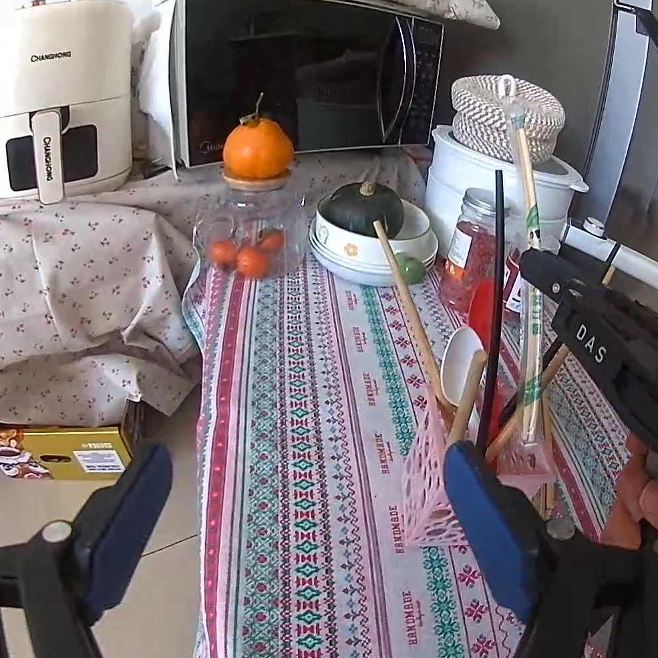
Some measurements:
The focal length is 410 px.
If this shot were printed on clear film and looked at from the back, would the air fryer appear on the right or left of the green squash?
right

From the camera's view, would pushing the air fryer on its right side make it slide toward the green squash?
no

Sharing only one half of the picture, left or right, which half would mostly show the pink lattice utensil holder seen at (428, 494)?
right

